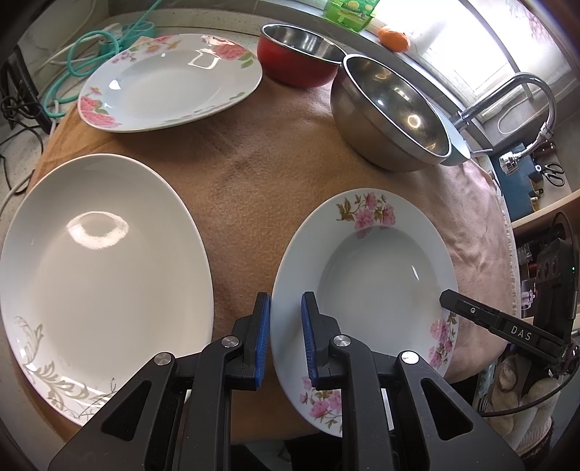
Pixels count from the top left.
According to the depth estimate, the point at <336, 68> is 183 mm from the camera.
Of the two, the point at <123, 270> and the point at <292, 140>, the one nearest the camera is the point at <123, 270>.
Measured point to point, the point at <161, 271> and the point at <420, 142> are 276 mm apart.
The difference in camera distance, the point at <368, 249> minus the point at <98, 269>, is 61 mm.
